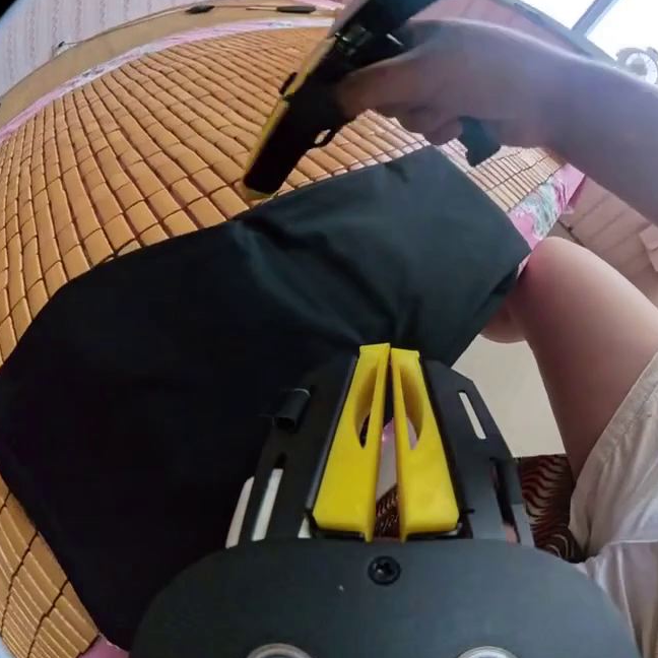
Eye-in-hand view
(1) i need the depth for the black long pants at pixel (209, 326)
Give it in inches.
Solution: roughly 7.7 inches
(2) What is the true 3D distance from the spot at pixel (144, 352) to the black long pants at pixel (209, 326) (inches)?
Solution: roughly 2.0 inches
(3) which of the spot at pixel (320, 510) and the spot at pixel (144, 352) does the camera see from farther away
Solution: the spot at pixel (144, 352)
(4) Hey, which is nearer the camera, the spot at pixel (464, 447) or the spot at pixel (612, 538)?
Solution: the spot at pixel (464, 447)
